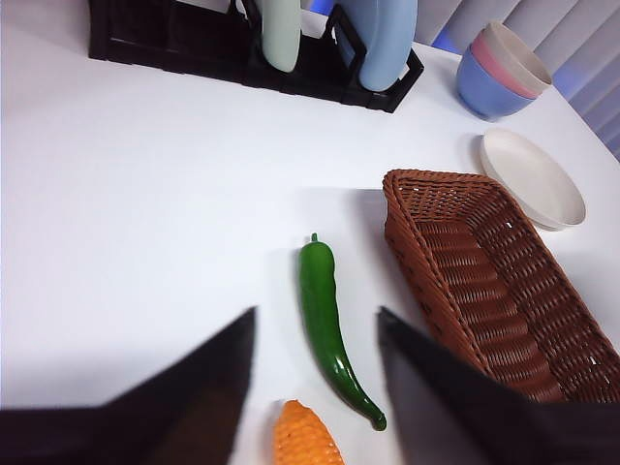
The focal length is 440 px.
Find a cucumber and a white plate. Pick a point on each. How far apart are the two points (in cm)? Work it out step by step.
Cucumber: at (329, 329), depth ≈ 34.9 cm
White plate: at (532, 180), depth ≈ 71.8 cm
Gap across the image ≈ 37.6 cm
Depth gap = 71.8 - 34.9 = 36.9 cm
Straight-line distance = sqrt(gap across the image^2 + depth gap^2) = sqrt(37.6^2 + 36.9^2) = 52.7 cm
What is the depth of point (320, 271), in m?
0.372
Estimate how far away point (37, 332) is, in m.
0.276
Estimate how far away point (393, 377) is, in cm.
11.2
